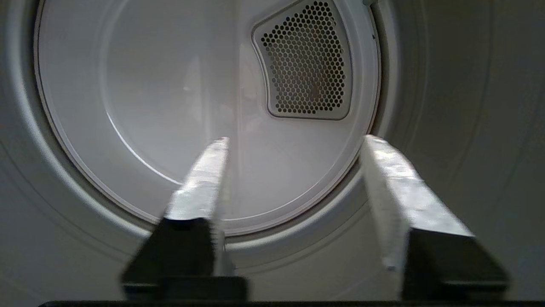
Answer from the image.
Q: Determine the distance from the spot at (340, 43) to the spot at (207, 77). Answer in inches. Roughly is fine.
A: 10 inches
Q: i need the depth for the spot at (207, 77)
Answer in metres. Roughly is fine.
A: 0.52 metres
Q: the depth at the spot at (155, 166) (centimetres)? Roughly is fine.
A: 54 centimetres
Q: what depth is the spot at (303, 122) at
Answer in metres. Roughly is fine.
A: 0.55 metres
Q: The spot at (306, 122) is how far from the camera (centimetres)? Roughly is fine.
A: 55 centimetres
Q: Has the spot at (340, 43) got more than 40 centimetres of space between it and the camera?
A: yep
